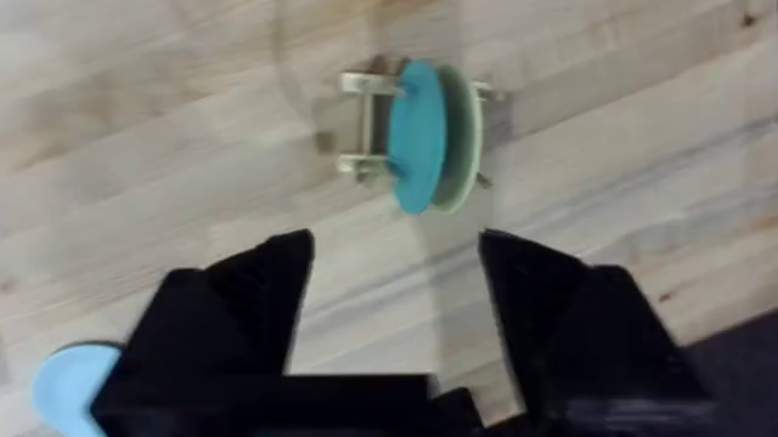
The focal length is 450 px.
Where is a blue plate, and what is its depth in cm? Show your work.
Position in the image: (417, 119)
Edges: (411, 213), (423, 60)
Span in the image = √((423 − 411)² + (213 − 60)²) = 153 px
Real span ≈ 11.0 cm
Distance from the camera = focal length × real span / span in the image = 450 × 11.0 / 153 = 32.4 cm
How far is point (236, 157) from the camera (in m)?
0.386
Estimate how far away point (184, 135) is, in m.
0.375
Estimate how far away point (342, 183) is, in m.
0.406
